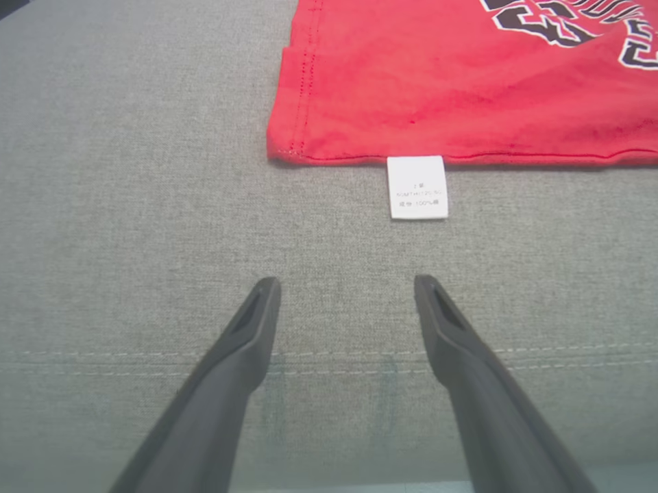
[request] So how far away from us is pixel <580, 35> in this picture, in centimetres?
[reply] 22.5 centimetres
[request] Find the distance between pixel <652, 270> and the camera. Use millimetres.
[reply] 141 millimetres
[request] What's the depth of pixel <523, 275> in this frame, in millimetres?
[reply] 139 millimetres
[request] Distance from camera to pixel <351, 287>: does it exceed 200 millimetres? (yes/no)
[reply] no
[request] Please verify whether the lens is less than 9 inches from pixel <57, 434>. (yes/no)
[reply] yes
